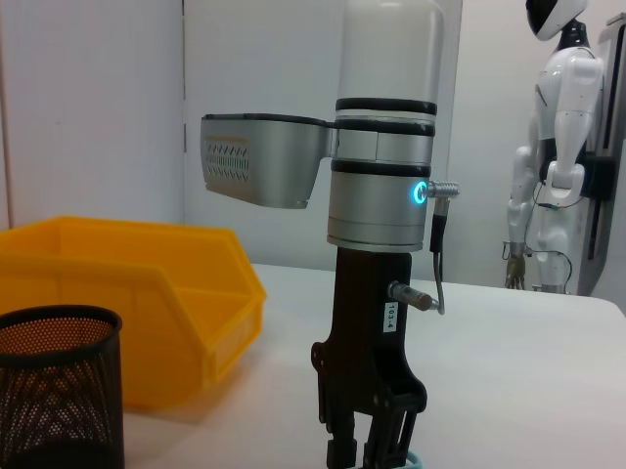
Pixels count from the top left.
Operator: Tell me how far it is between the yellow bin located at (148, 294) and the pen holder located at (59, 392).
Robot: That's roughly 117 mm.
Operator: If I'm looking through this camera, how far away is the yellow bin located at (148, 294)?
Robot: I'd estimate 430 mm.
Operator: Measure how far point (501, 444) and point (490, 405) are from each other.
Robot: About 56 mm.
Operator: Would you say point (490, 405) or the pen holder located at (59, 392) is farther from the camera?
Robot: It would be point (490, 405).
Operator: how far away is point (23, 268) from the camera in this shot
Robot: Estimated at 451 mm.
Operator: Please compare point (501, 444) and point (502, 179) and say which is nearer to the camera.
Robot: Closer: point (501, 444)
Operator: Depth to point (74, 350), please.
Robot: Looks like 320 mm.
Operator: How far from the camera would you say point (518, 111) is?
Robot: Somewhere near 2529 mm.
